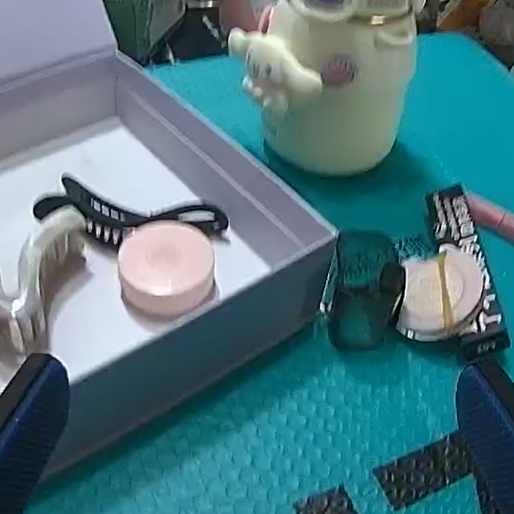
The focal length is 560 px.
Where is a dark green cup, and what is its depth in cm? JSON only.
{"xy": [363, 288], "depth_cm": 25.7}
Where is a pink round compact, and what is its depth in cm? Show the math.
Position in the image: (166, 271)
Edges: (117, 269), (215, 269)
Apparent span = 215 - 117 = 98 px
Real span ≈ 4.9 cm
Distance from the camera = focal length · real span / apparent span = 560 · 4.9 / 98 = 28.0 cm
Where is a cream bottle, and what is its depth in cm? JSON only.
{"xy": [338, 46], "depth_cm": 30.3}
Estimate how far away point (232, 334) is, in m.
0.242
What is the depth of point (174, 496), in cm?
21.1
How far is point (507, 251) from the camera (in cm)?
33.6
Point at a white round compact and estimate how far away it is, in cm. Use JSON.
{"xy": [436, 297], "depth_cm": 27.4}
